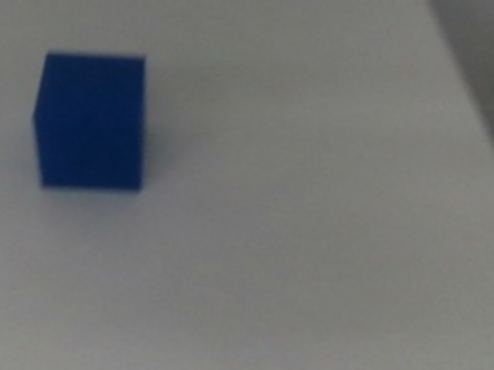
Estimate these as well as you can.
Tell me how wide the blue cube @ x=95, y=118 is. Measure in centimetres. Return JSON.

{"answer_cm": 5.1}

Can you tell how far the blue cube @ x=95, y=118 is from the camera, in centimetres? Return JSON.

{"answer_cm": 41.5}

